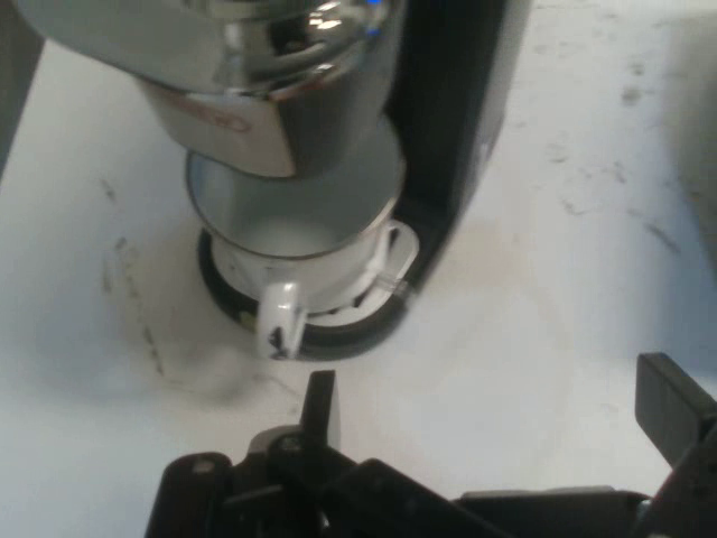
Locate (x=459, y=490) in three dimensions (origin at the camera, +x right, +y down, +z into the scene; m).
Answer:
(0.046, 0.103, 0.317)

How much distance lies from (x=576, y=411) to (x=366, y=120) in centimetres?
20.0

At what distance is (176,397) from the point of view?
332mm

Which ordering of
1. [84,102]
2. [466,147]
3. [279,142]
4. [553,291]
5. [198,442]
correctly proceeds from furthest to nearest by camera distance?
[84,102] > [553,291] > [198,442] > [466,147] > [279,142]

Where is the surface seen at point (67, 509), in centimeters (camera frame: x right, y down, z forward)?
(-13.3, 11.0, 31.2)

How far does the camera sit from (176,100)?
177mm

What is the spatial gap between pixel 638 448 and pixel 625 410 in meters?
0.018

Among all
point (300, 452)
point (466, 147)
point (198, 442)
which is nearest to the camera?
point (300, 452)

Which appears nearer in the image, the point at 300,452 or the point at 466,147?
the point at 300,452

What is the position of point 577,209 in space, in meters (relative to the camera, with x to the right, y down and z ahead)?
(0.119, -0.033, 0.374)

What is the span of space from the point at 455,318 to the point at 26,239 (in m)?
0.230

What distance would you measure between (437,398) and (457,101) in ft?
0.473

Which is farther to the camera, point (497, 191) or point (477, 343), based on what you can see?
point (497, 191)

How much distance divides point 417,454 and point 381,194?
13.2 centimetres

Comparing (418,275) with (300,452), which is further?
(418,275)

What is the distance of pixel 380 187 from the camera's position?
26.7 centimetres

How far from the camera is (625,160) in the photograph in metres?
0.386

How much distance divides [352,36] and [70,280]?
251 mm

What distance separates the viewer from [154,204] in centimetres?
37.2

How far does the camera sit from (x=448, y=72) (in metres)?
0.262

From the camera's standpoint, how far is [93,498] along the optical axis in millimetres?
314

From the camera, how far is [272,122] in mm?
175

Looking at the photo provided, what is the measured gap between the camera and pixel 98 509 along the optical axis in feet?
1.023
